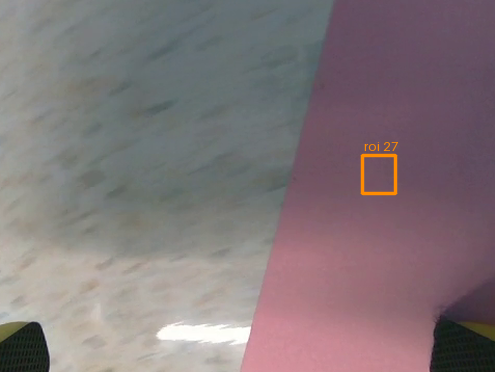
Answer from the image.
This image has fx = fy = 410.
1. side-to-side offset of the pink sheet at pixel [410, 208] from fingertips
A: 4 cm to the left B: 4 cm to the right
B: 4 cm to the right
